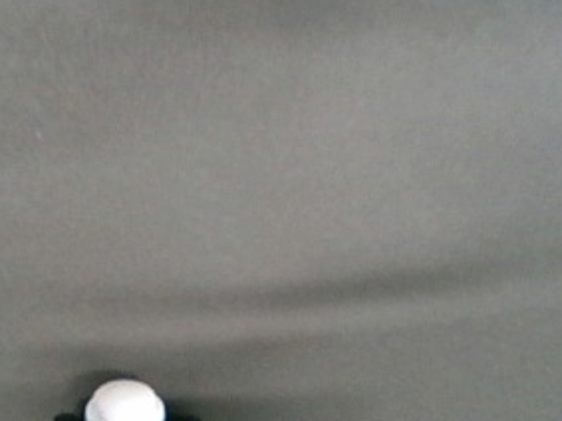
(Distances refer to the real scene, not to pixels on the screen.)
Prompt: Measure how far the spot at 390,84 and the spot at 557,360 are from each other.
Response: 63mm

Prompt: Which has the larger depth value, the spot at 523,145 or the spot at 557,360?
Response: the spot at 557,360

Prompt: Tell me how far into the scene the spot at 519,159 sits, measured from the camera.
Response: 130mm

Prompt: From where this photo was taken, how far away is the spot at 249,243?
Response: 134mm

